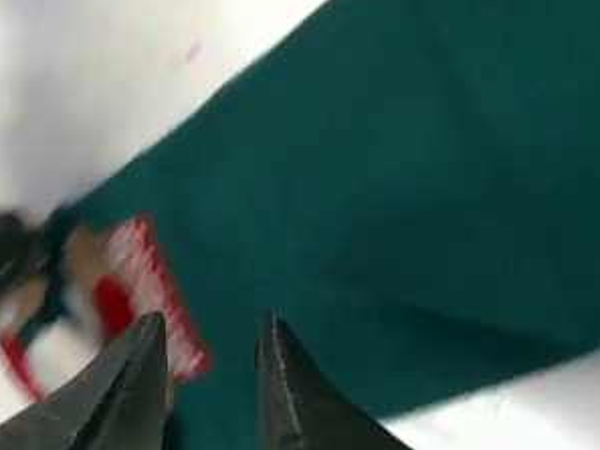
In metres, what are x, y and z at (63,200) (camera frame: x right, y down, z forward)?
(-0.069, -0.007, 0.228)

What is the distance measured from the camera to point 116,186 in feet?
0.696

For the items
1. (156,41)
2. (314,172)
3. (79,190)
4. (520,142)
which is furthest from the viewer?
(79,190)

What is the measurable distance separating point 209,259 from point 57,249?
0.166ft

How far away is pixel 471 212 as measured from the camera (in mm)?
158

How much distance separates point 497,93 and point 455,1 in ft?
0.064

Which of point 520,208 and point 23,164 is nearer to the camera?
point 520,208

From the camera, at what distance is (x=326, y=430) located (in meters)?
0.091

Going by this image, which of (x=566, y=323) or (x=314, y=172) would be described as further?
(x=314, y=172)

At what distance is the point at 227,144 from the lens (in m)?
0.190

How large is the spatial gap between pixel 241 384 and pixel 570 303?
3.24 inches

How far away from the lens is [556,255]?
0.152 m

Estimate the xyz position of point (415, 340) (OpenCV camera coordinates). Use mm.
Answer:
(24, 25, 171)

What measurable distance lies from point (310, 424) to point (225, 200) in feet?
0.346

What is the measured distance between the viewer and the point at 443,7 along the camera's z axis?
15.5 centimetres

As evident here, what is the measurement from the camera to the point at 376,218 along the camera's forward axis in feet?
0.554

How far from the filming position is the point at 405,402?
0.574 feet

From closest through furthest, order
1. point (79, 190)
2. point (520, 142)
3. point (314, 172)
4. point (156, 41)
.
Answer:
point (520, 142)
point (314, 172)
point (156, 41)
point (79, 190)

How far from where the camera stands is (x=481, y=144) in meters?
0.155

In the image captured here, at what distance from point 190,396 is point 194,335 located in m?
0.017

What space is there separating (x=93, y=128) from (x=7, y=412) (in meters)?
0.114

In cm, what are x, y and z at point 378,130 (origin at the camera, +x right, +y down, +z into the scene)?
(1.6, -2.0, 16.7)
